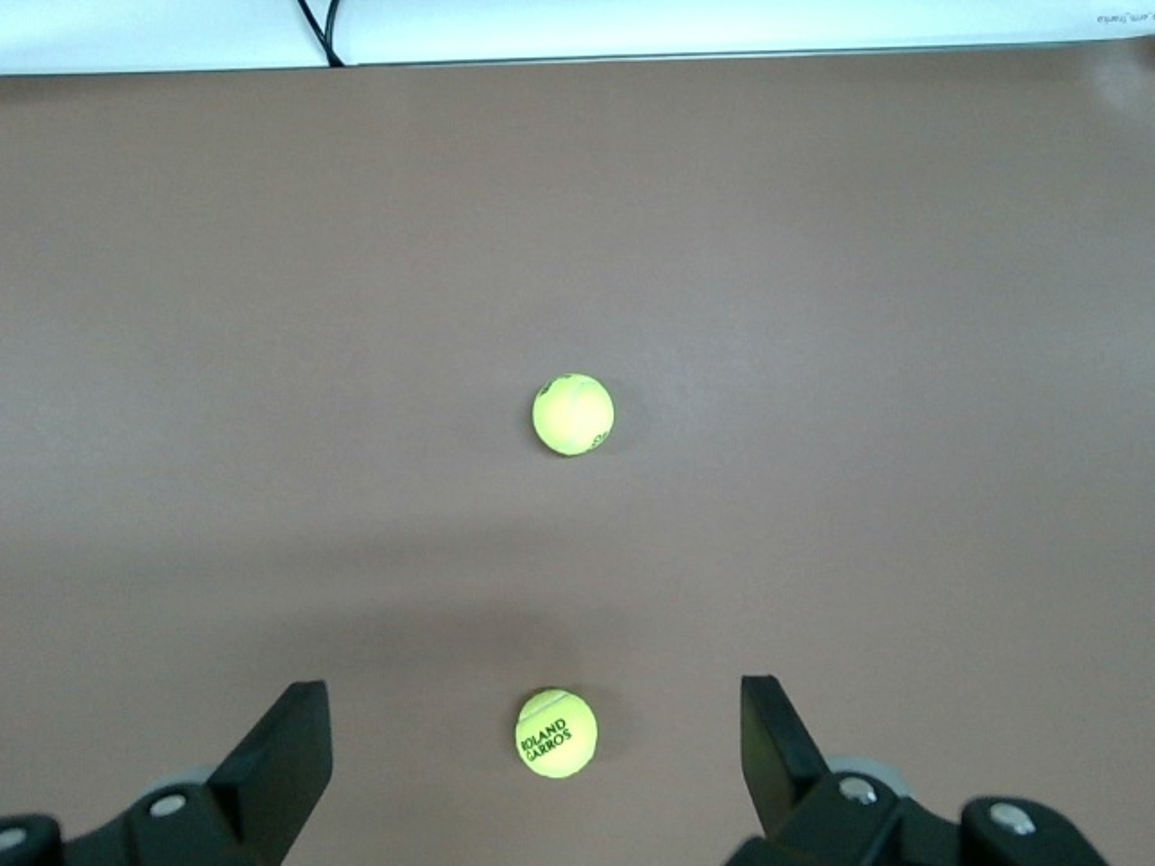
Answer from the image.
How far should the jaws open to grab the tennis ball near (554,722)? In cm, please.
The real width of the tennis ball near (554,722) is roughly 6.4 cm.
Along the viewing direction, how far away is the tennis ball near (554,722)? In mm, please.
Relative to the camera, the tennis ball near (554,722) sits at a depth of 555 mm.
